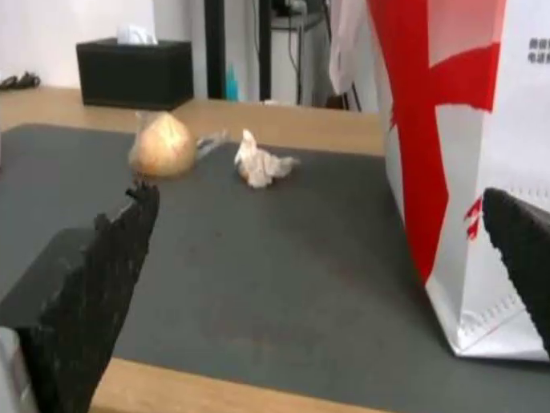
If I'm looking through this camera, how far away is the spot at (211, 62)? The spot at (211, 62) sits about 101.7 cm away.
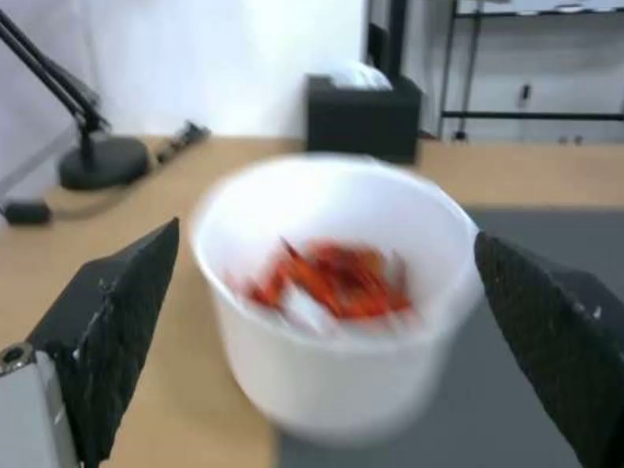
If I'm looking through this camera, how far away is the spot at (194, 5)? The spot at (194, 5) sits about 70.5 cm away.
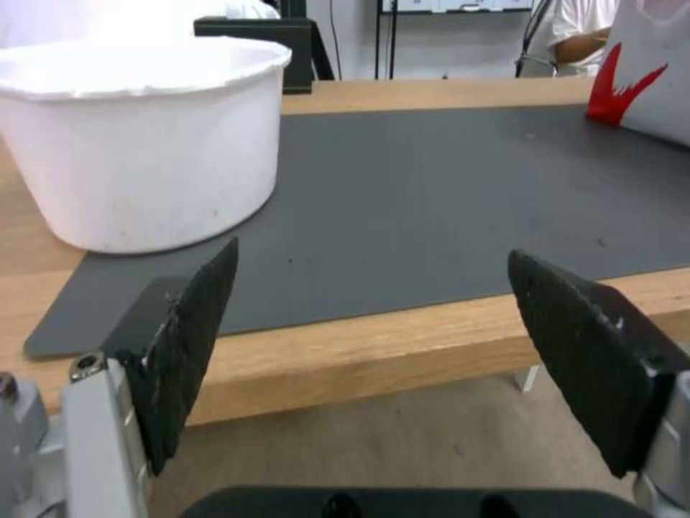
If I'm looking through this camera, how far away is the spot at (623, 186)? The spot at (623, 186) sits about 35.8 cm away.
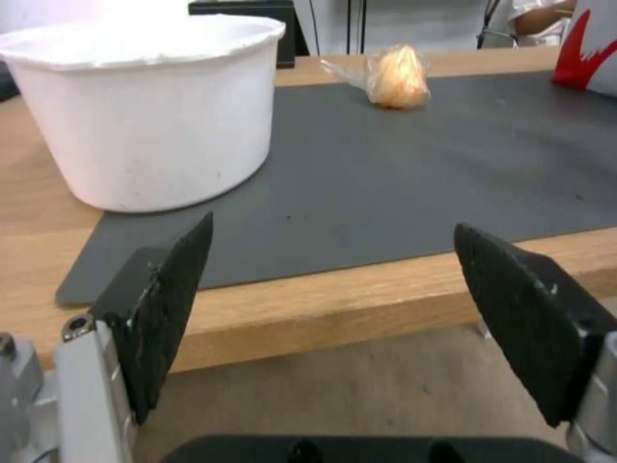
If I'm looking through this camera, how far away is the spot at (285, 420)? The spot at (285, 420) sits about 95.4 cm away.
